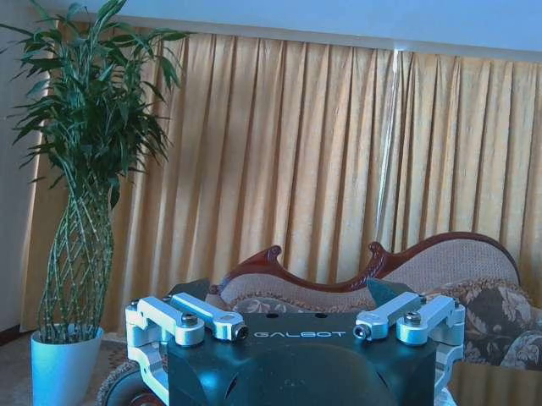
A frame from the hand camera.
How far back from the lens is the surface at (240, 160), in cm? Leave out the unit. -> 243.1
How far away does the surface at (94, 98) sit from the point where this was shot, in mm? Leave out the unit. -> 1644
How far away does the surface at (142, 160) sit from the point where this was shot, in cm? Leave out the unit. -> 243.3
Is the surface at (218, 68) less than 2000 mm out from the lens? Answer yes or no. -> no
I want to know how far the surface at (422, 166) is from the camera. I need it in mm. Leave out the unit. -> 2415
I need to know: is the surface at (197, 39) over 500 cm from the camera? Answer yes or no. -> no
